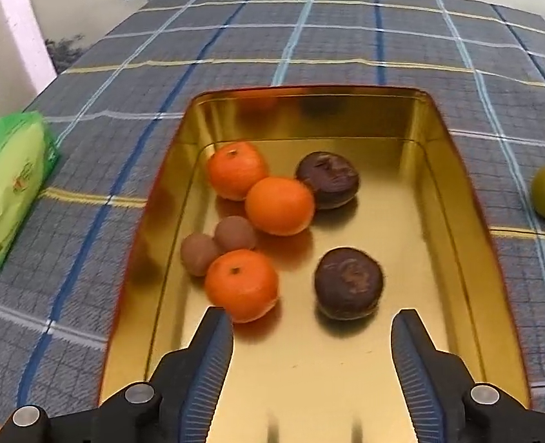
From this vantage point, how far off is the gold-lined red tin at 465,191, in meters?
It's about 0.206 m away.
Could you estimate how far the point at 88,5 is from the camera, in meters?
0.785 m, roughly.
How far away does the point at 420,274 sit from the point where this was shot, in meters?
The depth is 0.223 m.
Camera-to-point at 300,120 range, in meters?
About 0.296 m from the camera.
I'd like the distance from the camera to the point at 13,62. (in meters)
Approximately 0.864 m.
